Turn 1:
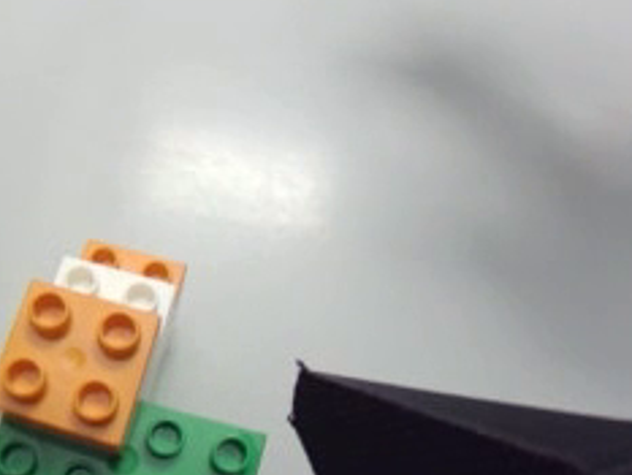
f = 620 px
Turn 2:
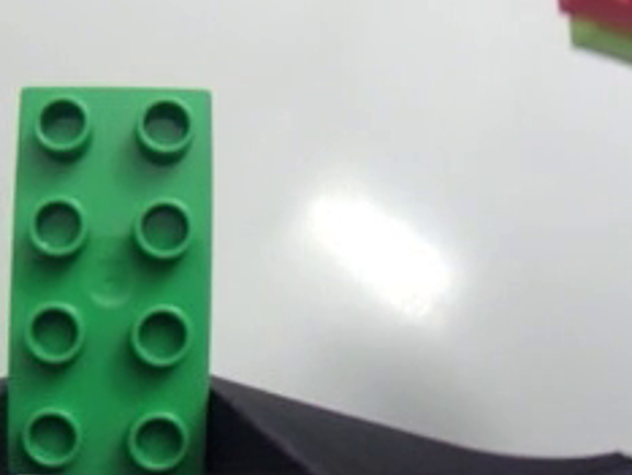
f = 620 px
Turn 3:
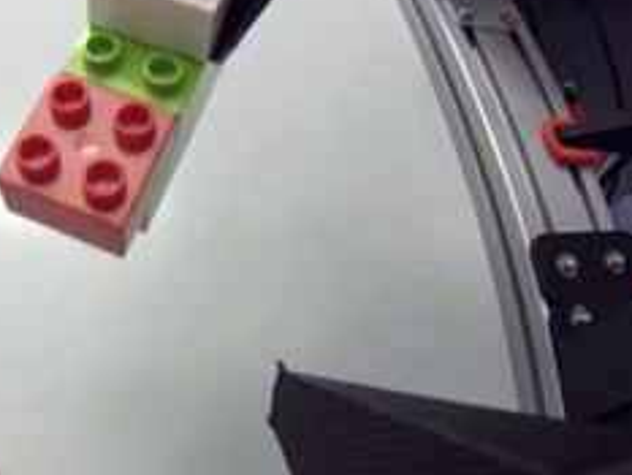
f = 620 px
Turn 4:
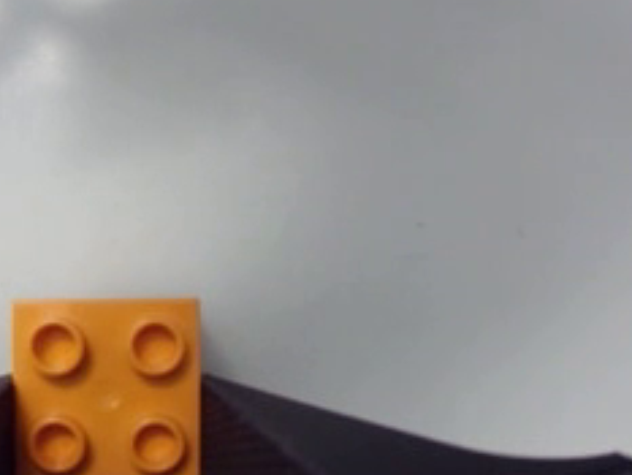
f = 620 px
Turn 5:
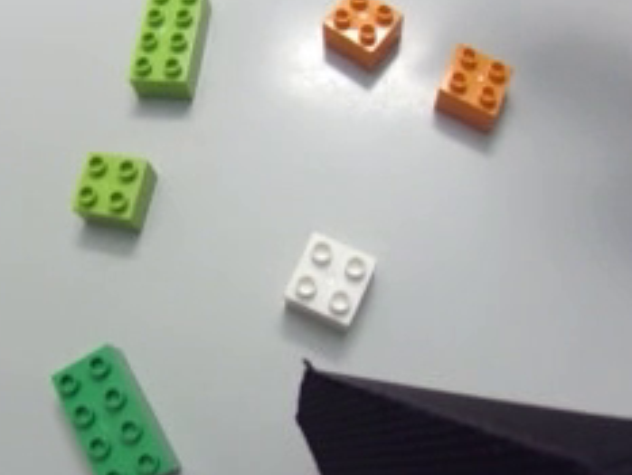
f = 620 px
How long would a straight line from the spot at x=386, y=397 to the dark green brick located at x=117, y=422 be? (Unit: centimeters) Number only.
19.1
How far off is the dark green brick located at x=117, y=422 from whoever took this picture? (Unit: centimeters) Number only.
24.5
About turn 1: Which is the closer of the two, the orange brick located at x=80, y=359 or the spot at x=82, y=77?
orange brick located at x=80, y=359
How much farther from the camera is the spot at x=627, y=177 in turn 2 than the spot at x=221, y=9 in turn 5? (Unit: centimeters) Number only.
5.0
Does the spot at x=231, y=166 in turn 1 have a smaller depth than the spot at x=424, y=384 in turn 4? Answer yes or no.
no
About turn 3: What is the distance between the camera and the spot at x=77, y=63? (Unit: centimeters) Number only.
13.3
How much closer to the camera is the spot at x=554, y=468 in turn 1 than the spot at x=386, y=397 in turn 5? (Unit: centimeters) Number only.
3.1
